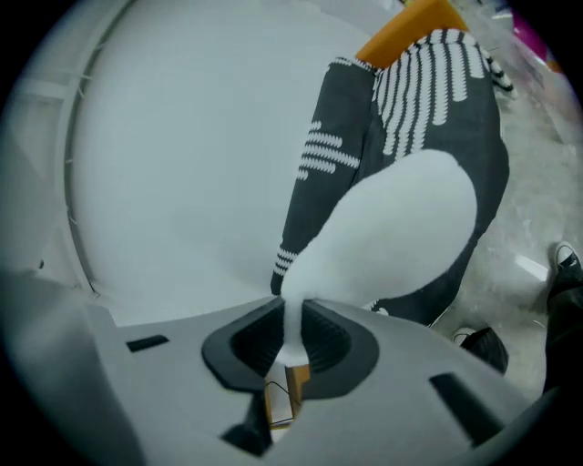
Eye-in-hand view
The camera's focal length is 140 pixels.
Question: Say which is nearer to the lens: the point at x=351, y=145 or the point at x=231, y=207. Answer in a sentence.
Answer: The point at x=351, y=145 is the nearer one.

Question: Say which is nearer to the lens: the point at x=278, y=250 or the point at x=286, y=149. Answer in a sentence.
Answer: The point at x=286, y=149 is the nearer one.

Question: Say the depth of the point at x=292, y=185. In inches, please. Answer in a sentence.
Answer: It's roughly 29.4 inches from the lens.

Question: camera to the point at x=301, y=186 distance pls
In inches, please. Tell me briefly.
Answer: Looks like 27.7 inches.

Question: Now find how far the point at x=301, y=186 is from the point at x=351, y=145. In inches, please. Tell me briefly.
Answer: Approximately 13.2 inches.

